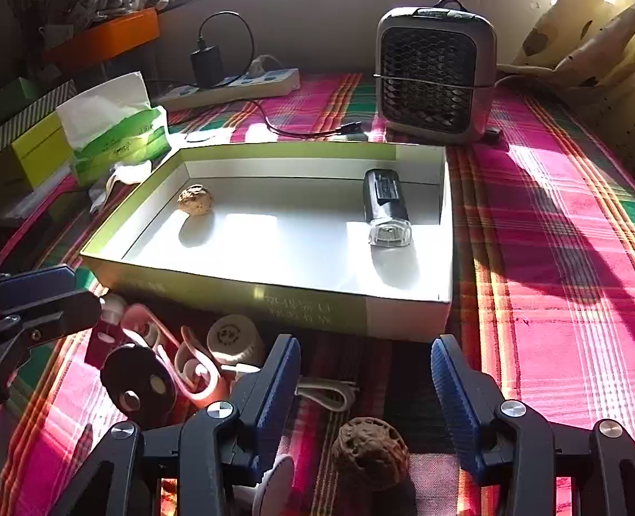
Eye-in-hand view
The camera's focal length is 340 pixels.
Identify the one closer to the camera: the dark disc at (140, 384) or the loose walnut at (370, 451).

The loose walnut

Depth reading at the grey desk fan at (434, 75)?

26.2 cm

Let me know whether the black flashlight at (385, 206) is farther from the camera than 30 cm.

No

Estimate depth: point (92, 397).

16.4 cm

